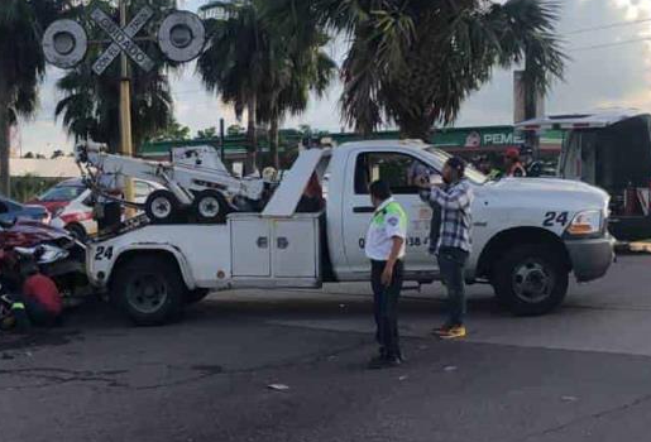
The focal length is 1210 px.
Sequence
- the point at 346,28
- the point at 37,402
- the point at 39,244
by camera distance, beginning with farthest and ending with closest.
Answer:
1. the point at 346,28
2. the point at 39,244
3. the point at 37,402

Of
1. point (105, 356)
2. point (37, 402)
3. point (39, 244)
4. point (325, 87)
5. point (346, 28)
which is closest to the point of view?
point (37, 402)

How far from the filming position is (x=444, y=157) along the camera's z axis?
13.7 metres

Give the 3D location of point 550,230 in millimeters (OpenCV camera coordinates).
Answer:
(2390, 102, 13261)

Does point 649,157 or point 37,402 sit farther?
point 649,157

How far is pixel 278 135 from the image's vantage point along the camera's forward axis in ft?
153

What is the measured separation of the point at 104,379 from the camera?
10.6m

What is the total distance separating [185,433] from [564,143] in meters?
15.0

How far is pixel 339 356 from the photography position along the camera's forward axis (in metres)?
11.3

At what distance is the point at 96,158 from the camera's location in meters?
14.6

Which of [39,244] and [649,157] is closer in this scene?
[39,244]

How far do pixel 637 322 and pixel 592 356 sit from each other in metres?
2.10

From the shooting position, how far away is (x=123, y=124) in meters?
19.3

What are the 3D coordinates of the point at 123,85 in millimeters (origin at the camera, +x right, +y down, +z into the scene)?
(-3303, -2225, 19595)

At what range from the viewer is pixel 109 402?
968 cm

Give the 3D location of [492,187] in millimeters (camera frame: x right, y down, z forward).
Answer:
(1823, -368, 13591)

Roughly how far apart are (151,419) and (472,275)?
5478 mm

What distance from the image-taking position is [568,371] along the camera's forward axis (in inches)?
403

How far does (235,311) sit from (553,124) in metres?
9.24

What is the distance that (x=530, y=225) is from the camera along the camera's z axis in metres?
13.3

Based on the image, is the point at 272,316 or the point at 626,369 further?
the point at 272,316

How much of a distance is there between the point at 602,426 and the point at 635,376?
5.38 feet

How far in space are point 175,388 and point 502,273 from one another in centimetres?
462
